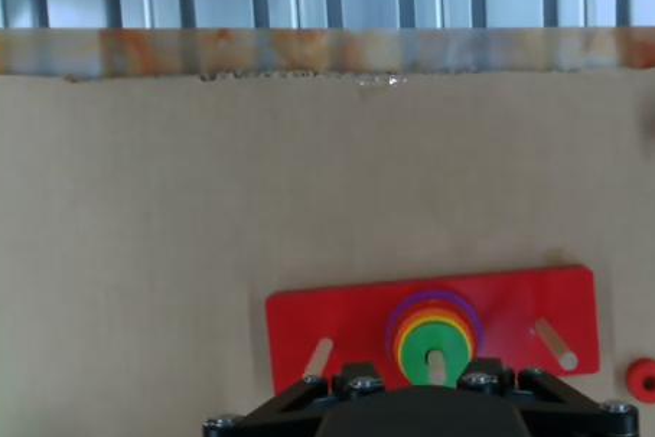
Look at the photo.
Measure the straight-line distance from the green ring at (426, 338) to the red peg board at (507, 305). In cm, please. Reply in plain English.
Around 5.9 centimeters.
